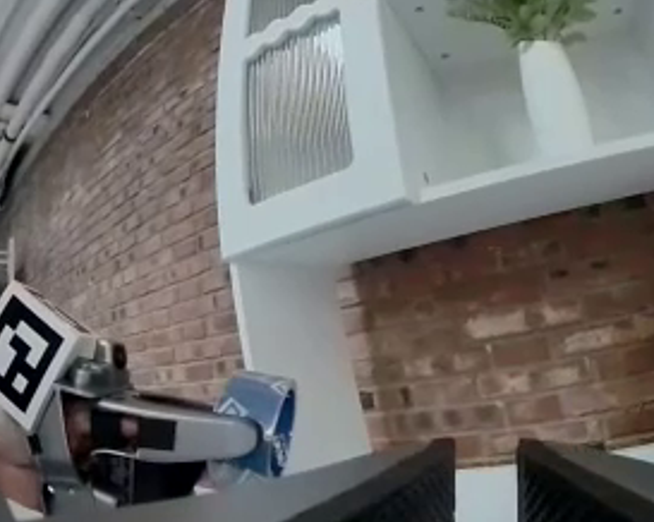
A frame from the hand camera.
(1) distance camera point [317, 298]
Solution: Approx. 27.7 in
(2) Camera-to-point [638, 29] range?
Solution: Approx. 15.7 in
(3) Find the depth of point [327, 82].
Solution: Approx. 19.1 in
(4) Could you check if point [631, 85] is closer to the camera than 7 in?
Solution: No
(5) So which is further, point [243, 312] or point [212, 482]?
Solution: Point [243, 312]
(6) Depth reading at point [195, 214]?
Solution: Approx. 47.0 in
(7) What's the distance between point [631, 85] and point [327, 82]?
Solution: Approx. 20.2 in
